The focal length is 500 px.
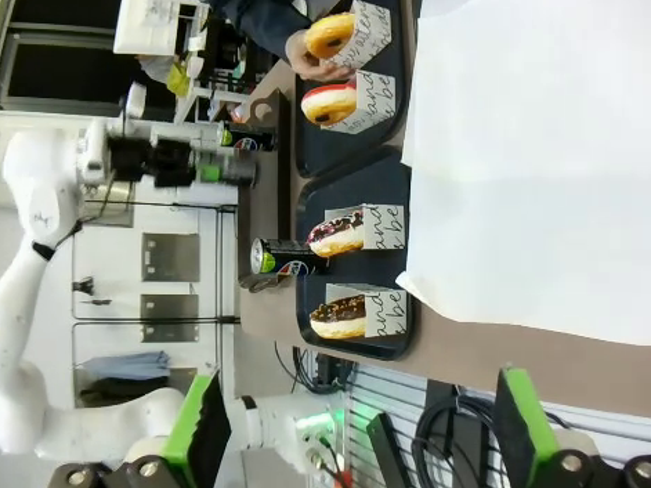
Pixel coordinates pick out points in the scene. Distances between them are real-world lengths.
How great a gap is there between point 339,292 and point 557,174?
1.120ft

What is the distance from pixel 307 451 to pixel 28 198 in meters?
0.73

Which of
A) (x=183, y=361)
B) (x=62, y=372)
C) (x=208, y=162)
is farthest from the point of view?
(x=183, y=361)

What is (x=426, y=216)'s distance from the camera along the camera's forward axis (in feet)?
1.61

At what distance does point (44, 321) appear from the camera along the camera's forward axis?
13.775ft

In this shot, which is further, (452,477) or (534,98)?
(452,477)

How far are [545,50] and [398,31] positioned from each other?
0.899 ft

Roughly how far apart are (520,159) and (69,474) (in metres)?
0.40

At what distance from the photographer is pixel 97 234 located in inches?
174.73

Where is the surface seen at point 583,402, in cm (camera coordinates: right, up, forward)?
(20.7, -12.9, 35.2)

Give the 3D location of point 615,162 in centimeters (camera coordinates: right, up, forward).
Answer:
(20.7, 5.8, 31.3)

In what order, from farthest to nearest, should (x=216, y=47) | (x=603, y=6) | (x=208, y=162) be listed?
(x=216, y=47) → (x=208, y=162) → (x=603, y=6)

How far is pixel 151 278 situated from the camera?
15.229ft

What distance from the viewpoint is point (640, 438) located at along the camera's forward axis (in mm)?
415

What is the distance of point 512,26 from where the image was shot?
405mm

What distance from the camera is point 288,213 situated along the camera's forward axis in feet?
3.06

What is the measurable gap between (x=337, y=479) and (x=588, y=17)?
0.92 metres

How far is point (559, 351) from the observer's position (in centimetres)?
37.9

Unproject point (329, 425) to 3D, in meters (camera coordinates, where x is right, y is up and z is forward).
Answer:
(0.007, -0.387, 1.023)

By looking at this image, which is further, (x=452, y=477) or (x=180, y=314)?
(x=180, y=314)

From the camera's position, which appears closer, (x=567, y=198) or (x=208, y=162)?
(x=567, y=198)

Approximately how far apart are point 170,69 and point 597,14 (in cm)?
291.4

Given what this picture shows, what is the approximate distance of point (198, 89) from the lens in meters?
2.71
